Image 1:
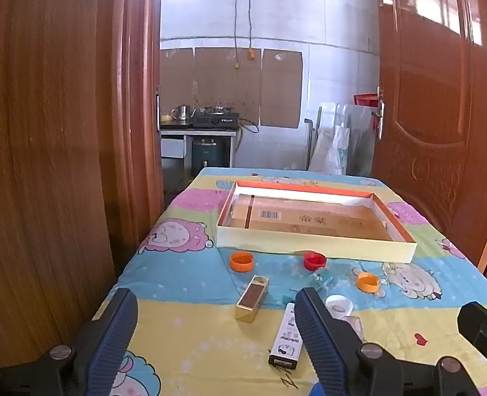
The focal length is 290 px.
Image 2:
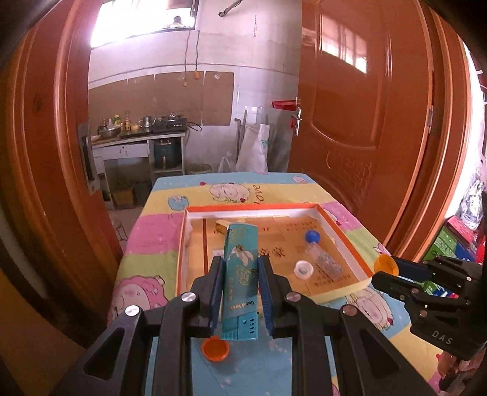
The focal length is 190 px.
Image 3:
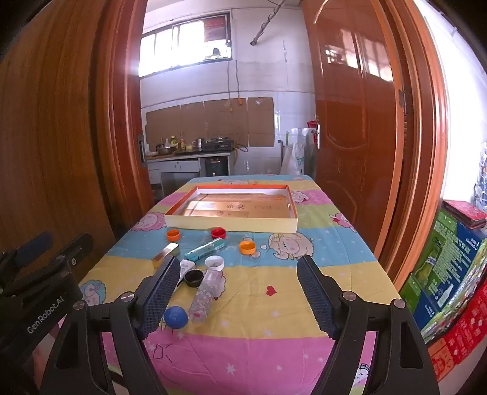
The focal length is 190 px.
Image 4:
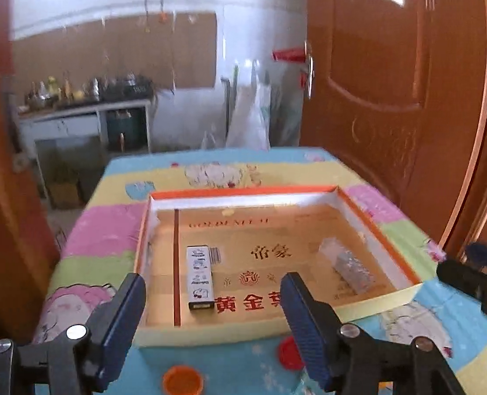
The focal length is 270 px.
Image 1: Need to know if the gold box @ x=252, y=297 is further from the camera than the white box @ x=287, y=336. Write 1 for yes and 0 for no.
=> 1
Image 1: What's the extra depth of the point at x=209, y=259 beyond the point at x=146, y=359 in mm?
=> About 165 mm.
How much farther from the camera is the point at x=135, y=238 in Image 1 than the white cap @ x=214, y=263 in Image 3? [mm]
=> 129 mm.
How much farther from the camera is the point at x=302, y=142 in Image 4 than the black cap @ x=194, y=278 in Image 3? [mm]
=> 968 mm.
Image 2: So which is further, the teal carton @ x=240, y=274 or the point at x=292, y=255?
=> The point at x=292, y=255.
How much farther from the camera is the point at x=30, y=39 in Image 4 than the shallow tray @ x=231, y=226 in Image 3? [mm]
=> 998 mm.
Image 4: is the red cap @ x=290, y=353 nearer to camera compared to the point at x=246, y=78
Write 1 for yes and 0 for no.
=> 1
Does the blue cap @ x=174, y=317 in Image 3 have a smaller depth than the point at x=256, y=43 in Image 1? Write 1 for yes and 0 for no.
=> 1
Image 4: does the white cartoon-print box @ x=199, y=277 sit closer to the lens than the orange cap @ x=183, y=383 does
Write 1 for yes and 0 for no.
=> 0
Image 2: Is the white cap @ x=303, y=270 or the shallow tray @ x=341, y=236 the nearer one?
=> The white cap.
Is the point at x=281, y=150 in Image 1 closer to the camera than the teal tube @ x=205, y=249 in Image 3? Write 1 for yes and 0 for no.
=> 0
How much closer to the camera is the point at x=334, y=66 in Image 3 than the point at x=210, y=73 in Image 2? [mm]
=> 925 mm.
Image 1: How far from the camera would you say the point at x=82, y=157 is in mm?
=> About 271 mm.
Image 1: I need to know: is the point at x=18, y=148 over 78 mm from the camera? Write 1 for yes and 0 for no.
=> 1
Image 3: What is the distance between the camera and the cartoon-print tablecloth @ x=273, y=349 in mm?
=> About 157 mm.
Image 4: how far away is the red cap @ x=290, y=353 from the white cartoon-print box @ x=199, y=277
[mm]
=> About 117 mm.
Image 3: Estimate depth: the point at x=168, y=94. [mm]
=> About 2110 mm.
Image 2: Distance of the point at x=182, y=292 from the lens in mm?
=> About 225 mm.
